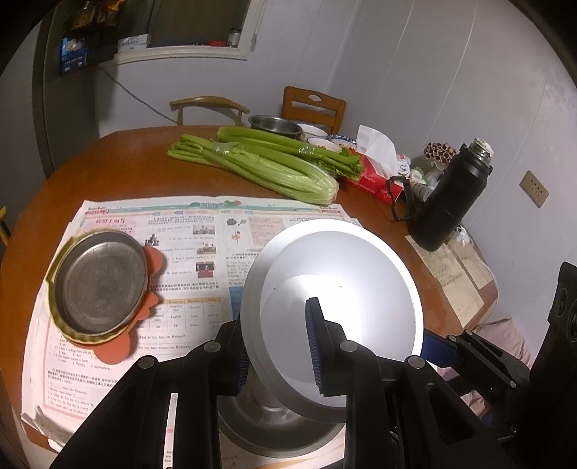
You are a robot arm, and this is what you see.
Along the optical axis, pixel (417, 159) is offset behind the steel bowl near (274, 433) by 26.4 inches.
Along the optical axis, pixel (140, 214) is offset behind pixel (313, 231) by 7.8 inches.
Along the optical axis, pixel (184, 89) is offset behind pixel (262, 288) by 34.6 inches.
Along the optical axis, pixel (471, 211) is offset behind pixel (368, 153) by 4.4 inches.
